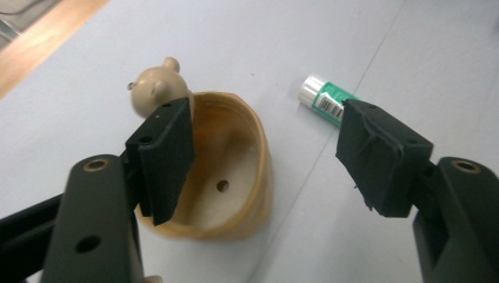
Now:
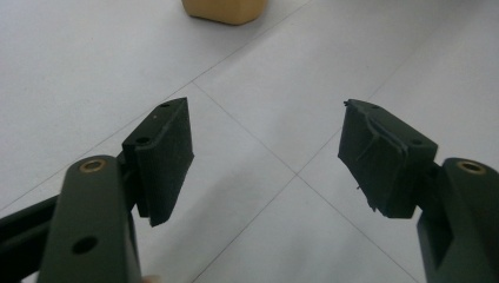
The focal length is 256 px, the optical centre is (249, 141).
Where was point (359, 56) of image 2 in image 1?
[386, 239]
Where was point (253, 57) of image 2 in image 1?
[275, 272]
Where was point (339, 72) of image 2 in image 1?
[370, 272]
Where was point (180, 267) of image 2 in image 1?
out of view
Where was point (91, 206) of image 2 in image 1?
on the gripper
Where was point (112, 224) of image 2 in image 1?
on the gripper
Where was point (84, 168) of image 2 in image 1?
on the gripper
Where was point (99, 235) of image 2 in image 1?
on the gripper
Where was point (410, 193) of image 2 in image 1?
on the gripper
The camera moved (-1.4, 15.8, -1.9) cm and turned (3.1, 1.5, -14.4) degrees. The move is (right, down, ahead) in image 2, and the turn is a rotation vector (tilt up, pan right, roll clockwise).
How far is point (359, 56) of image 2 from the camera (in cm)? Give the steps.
In image 1: (386, 239)
Lens distortion: small
With the camera's turn undone = (386, 239) rotated by (-3.1, -1.5, 14.4) degrees = (350, 285)
Shift in y = 285 - 56 = 229 px
Pixels from centre = 285 - 141 = 144 px
Depth = (focal length * move down - pixels from centre * move ahead) / shift = (256 * 15.8 - 144 * (-1.9)) / 229 = (4044.8 - (-273.6)) / 229 = 4318.4 / 229 = 18.9 cm
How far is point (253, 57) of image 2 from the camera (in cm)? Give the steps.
In image 1: (275, 272)
Lens distortion: small
With the camera's turn undone = (275, 272) rotated by (-3.1, -1.5, 14.4) degrees = (233, 291)
Shift in y = 291 - 57 = 234 px
Pixels from centre = 291 - 141 = 150 px
Depth = (focal length * move down - pixels from centre * move ahead) / shift = (256 * 15.8 - 150 * (-1.9)) / 234 = (4044.8 - (-285)) / 234 = 4329.8 / 234 = 18.5 cm
